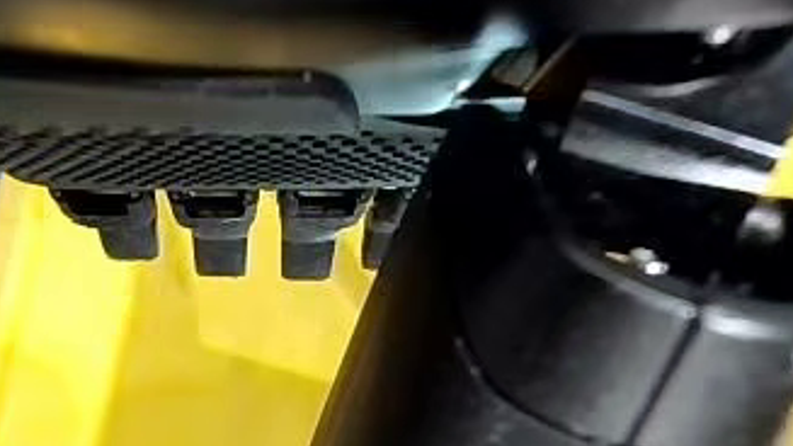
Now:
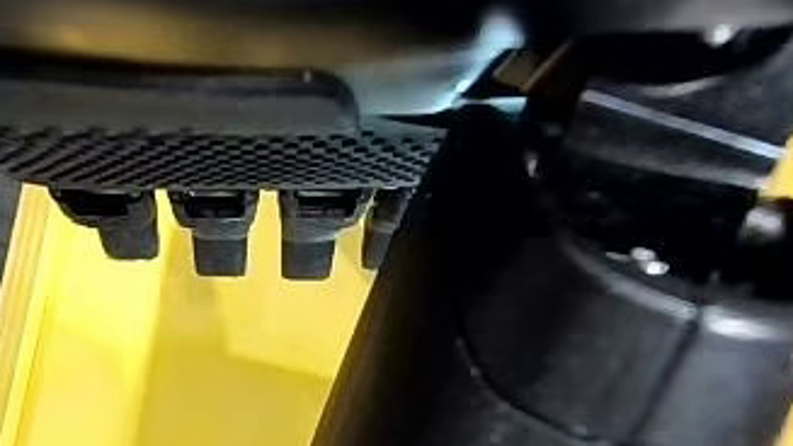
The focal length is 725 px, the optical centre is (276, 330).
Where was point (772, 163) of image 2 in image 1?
on the gripper
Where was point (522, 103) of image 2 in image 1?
on the gripper
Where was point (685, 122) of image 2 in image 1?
on the gripper
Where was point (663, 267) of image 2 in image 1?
on the gripper
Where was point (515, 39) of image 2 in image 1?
on the gripper
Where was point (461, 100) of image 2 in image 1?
on the gripper
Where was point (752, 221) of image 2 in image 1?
on the gripper
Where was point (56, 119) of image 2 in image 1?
on the gripper
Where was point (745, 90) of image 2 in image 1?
on the gripper
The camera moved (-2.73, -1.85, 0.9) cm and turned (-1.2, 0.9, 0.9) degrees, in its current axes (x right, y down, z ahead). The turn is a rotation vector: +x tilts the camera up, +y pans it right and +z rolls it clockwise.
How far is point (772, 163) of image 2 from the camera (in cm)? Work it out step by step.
Match in image 1: it moves with the camera, so can't triangulate
Estimated depth ≈ 6.2 cm
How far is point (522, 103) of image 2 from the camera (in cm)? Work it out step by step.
Match in image 1: it moves with the camera, so can't triangulate
Estimated depth ≈ 6.5 cm
